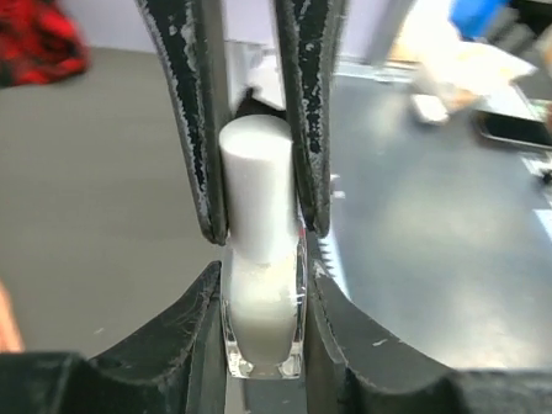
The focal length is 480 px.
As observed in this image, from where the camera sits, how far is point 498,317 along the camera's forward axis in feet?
1.906

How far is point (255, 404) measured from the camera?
443 millimetres

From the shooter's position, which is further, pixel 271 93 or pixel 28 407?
pixel 271 93

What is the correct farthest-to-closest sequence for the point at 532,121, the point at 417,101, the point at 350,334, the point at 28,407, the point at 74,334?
the point at 532,121 > the point at 417,101 > the point at 74,334 > the point at 350,334 > the point at 28,407

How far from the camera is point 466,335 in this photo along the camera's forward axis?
1.811ft

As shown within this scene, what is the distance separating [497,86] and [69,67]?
2.234ft

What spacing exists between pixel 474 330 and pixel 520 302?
90 millimetres

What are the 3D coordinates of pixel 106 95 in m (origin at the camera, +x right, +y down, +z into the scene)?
(-0.233, -0.153, 0.655)

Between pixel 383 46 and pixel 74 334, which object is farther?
pixel 383 46

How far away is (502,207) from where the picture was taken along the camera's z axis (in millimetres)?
712

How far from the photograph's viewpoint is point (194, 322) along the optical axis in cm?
9.6

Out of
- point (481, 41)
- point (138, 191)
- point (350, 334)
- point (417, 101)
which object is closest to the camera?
point (350, 334)

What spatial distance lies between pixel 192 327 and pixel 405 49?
88.3cm

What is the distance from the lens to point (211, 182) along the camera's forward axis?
9.7 cm

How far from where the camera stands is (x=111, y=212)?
0.538m

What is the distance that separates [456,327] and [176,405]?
550 mm

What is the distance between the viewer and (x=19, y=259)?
47.4 cm

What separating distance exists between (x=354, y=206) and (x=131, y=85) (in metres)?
0.356

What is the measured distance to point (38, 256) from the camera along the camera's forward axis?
0.482m

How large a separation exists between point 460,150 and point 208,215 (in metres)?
0.749

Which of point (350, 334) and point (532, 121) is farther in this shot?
point (532, 121)

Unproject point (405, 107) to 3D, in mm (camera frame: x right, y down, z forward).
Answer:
(218, -167, 816)

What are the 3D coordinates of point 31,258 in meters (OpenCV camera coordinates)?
(-0.248, 0.052, 0.479)
